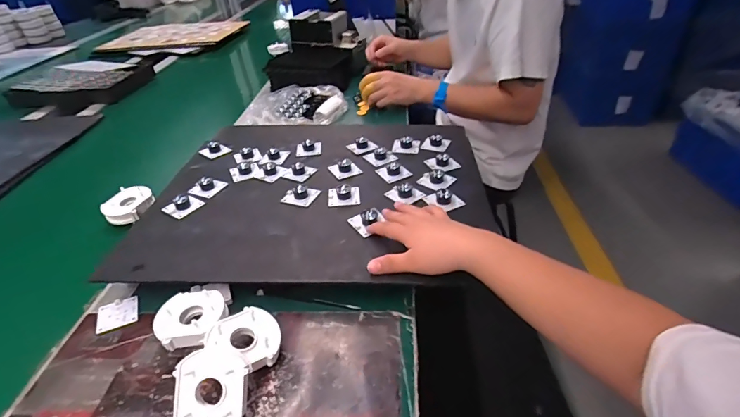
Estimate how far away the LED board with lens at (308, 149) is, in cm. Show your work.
Edges: (296, 148), (321, 146)
True size ≈ 4.4 cm
Size in the image = sqrt((321 - 296)^2 + (148 - 146)^2) = 25 px
Focal length ≈ 410 px
Depth = focal length * true size / size in the image = 410 * 4.4 / 25 = 72.2 cm
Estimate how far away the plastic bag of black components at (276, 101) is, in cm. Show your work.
Edges: (245, 109), (348, 108)
True size ≈ 24.0 cm
Size in the image = sqrt((348 - 245)^2 + (109 - 108)^2) = 103 px
Depth = focal length * true size / size in the image = 410 * 24.0 / 103 = 95.5 cm
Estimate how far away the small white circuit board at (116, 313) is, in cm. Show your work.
Edges: (96, 321), (138, 307)
True size ≈ 5.3 cm
Size in the image = sqrt((138 - 96)^2 + (321 - 307)^2) = 44 px
Depth = focal length * true size / size in the image = 410 * 5.3 / 44 = 49.4 cm
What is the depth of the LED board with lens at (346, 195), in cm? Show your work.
Edges: (328, 195), (360, 195)
True size ≈ 4.6 cm
Size in the image = 360 - 328 = 32 px
Depth = focal length * true size / size in the image = 410 * 4.6 / 32 = 58.9 cm
